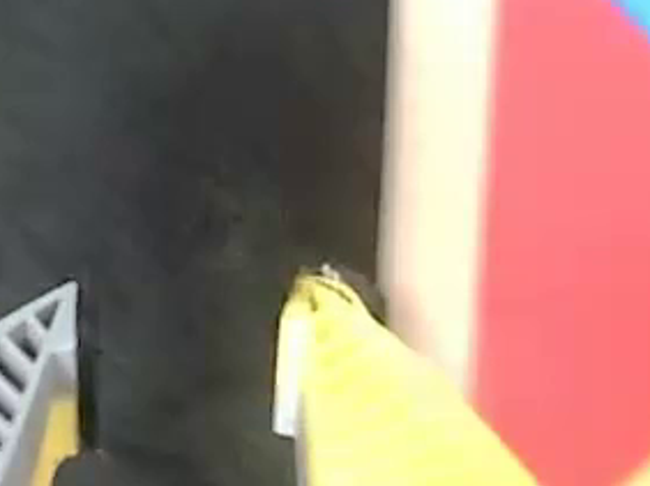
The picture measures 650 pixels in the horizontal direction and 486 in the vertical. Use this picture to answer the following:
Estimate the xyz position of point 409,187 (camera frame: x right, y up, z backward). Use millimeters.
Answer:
(11, 7, -140)

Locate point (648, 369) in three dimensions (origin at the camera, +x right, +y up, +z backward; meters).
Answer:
(0.042, -0.016, -0.150)

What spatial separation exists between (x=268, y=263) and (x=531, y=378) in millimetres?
38

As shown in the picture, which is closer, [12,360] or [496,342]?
[12,360]

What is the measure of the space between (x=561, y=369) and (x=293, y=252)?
38 mm

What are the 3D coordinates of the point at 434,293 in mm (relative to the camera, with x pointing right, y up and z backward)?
(14, -7, -143)

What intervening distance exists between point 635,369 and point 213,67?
6.8 cm

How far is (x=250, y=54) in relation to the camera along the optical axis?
13.6 cm

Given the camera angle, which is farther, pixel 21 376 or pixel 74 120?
pixel 74 120

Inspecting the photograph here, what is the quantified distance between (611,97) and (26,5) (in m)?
0.08

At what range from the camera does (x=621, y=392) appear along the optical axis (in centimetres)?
15.0

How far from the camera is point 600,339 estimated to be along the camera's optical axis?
14.7 cm

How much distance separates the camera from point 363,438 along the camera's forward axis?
0.329 feet

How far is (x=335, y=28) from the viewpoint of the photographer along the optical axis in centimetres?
13.7

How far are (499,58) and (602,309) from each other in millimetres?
36

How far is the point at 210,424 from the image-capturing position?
14.6cm

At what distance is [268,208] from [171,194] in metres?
0.01

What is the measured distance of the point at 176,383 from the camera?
14.4 centimetres

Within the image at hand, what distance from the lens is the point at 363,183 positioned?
14.2cm

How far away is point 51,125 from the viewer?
0.13m
